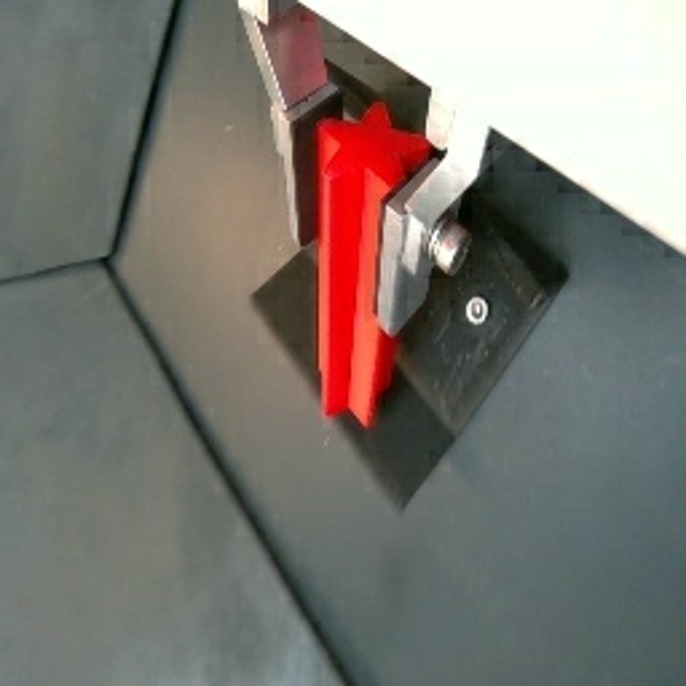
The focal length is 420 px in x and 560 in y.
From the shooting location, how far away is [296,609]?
28.1cm

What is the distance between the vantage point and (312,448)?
0.273m

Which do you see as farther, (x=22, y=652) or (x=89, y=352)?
(x=89, y=352)

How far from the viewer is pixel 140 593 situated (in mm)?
288

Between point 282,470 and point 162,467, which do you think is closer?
point 282,470

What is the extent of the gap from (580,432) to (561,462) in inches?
0.53

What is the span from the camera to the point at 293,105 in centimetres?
12.8

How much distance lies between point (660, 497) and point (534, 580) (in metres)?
0.063

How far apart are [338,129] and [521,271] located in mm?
66

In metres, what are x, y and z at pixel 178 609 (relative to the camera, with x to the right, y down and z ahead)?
(-0.107, 0.137, 0.284)

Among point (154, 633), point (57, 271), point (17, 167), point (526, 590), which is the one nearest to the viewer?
point (526, 590)

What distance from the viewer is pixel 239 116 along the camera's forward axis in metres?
0.277

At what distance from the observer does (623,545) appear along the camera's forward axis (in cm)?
18.1

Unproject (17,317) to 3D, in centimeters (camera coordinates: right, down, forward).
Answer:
(-28.2, -1.7, 36.7)

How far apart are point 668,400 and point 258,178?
0.769ft

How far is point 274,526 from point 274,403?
0.228 feet

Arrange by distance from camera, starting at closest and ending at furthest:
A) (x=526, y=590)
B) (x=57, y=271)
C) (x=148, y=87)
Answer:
(x=526, y=590) → (x=148, y=87) → (x=57, y=271)

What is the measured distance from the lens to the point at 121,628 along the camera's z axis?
28.2cm

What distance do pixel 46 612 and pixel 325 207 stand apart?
0.303 m

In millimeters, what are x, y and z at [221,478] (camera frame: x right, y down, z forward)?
(-86, 76, 313)

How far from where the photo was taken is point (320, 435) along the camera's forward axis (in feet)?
0.878

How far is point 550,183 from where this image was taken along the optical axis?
18.2cm

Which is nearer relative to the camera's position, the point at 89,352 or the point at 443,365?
the point at 443,365
